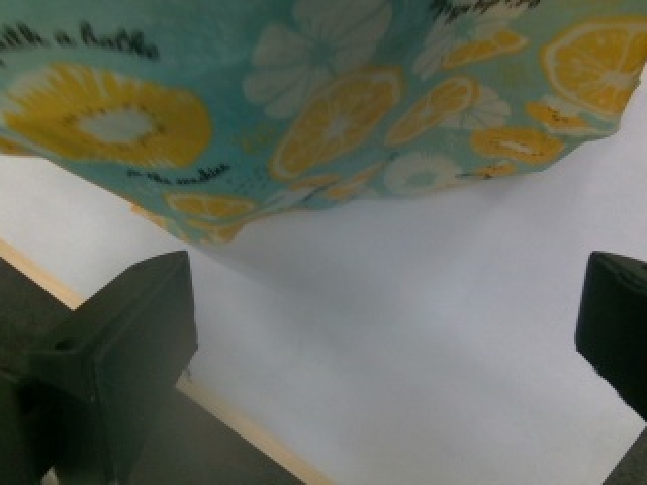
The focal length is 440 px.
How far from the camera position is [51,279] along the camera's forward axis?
353mm

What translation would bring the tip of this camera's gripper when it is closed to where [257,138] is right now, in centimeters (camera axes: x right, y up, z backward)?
(-3.2, 3.5, -0.9)

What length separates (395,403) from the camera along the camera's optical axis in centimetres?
31.1

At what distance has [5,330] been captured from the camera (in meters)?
0.477

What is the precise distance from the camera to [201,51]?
0.286 ft

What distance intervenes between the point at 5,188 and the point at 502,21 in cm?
37.4

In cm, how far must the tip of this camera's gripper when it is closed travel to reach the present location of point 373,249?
19.7

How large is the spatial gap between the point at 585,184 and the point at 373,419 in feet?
0.720

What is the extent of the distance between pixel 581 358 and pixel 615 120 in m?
0.186

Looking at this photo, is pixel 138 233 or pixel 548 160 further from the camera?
pixel 138 233

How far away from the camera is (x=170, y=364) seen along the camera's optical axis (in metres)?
0.083

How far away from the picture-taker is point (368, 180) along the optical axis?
10.79 inches

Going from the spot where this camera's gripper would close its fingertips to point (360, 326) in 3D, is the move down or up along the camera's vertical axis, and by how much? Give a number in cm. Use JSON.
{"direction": "down", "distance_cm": 5.3}

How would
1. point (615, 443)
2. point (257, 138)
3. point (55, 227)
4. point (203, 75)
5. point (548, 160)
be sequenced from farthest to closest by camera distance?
point (55, 227)
point (615, 443)
point (548, 160)
point (257, 138)
point (203, 75)

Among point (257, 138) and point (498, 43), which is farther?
point (498, 43)

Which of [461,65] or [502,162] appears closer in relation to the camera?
[461,65]

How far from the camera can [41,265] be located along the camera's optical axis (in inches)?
13.89

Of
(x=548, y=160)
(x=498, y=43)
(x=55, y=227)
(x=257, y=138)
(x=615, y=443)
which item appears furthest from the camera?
(x=55, y=227)

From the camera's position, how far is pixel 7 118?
10.0 centimetres

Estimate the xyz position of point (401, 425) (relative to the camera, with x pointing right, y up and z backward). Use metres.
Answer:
(0.056, -0.131, -0.311)

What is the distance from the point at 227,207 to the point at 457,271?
0.196 meters

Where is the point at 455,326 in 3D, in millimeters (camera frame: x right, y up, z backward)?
(92, -58, -301)

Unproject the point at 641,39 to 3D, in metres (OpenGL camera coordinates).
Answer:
(0.094, 0.060, -0.124)

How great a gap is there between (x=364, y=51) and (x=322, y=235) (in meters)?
0.207

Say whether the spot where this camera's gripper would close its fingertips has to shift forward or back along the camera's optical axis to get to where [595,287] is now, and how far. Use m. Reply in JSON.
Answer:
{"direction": "back", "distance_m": 0.024}

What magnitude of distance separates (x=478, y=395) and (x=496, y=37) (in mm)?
240

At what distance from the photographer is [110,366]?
64 millimetres
